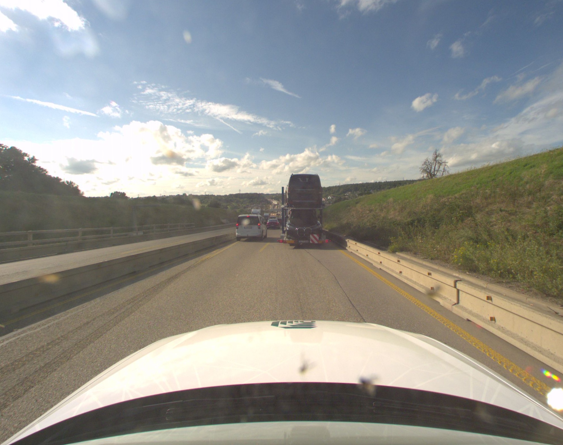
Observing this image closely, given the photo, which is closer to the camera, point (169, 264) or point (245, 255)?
point (169, 264)

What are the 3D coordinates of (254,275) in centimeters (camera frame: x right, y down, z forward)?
(-71, 138, 731)

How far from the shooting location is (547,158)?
17241 mm

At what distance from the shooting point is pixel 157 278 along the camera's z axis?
7.21 metres

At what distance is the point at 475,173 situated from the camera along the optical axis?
24.2m

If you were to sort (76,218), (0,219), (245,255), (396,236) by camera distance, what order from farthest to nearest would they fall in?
(76,218) > (0,219) > (396,236) > (245,255)

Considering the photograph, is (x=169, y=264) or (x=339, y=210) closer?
(x=169, y=264)

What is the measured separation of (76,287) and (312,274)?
17.5ft

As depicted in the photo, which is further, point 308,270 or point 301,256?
point 301,256

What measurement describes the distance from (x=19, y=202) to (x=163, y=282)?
66.1 meters

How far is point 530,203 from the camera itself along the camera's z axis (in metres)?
13.0

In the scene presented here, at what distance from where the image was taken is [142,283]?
6.64 m

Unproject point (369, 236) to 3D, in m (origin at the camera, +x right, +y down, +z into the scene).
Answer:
(5.57, 0.85, 16.94)

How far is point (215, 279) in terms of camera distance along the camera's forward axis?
6890mm

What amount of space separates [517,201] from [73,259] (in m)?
21.0

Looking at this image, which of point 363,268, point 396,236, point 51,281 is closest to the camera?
point 51,281

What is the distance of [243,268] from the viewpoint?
8303mm

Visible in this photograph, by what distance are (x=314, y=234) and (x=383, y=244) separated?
3613 mm

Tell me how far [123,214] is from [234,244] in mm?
76607

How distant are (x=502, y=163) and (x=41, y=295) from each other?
2928 cm

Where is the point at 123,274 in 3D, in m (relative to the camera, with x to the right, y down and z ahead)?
(-4.22, 1.38, 7.48)

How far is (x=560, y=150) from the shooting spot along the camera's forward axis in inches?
665

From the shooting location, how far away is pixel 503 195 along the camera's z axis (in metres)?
15.8
